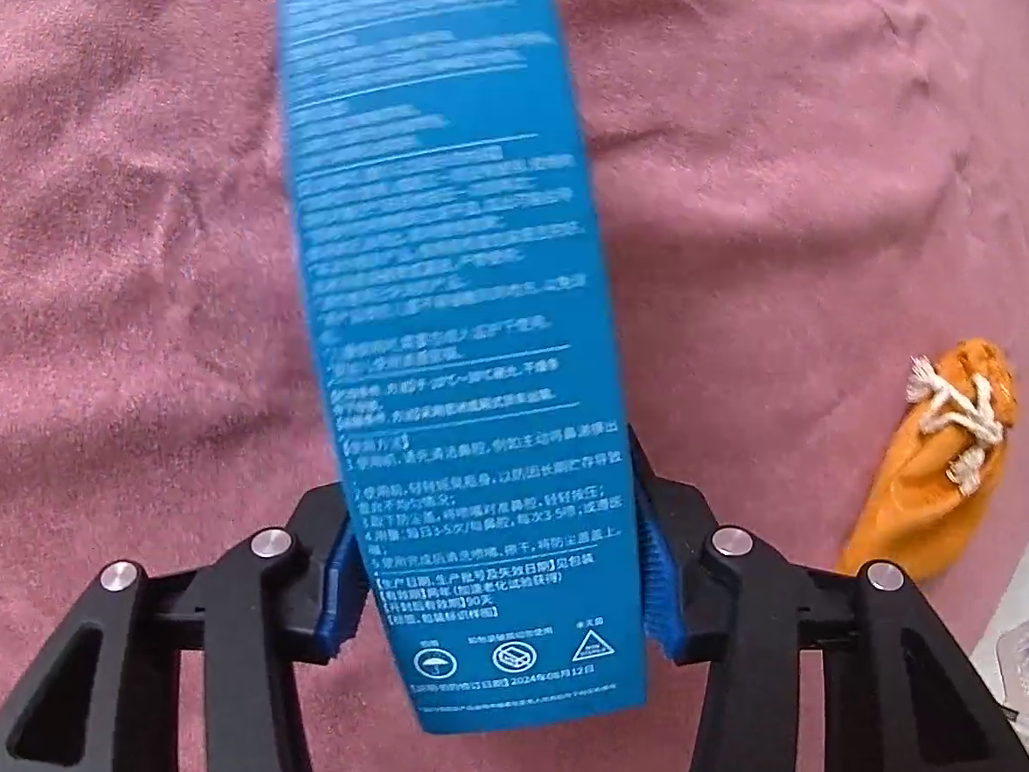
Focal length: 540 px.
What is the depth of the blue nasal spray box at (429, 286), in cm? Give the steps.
Actual size ≈ 4.5 cm
Opposite edges: (304, 307), (603, 258)
Size in the image = √((603 − 304)² + (307 − 258)²) = 303 px
Distance = focal length × actual size ÷ size in the image = 540 × 4.5 ÷ 303 = 8.0 cm
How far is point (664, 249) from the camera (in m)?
0.153
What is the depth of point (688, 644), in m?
0.062
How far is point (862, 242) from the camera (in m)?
0.186
